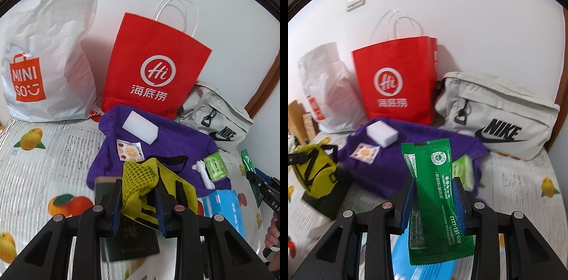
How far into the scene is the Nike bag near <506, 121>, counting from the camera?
27.1 cm
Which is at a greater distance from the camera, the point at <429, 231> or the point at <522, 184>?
the point at <522, 184>
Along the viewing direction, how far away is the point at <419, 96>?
34.4 cm
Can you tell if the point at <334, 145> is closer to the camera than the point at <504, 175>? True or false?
true
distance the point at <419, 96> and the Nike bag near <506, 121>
22.9 cm
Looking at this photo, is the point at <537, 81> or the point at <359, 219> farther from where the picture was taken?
the point at <537, 81>
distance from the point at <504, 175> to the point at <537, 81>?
37.2 cm
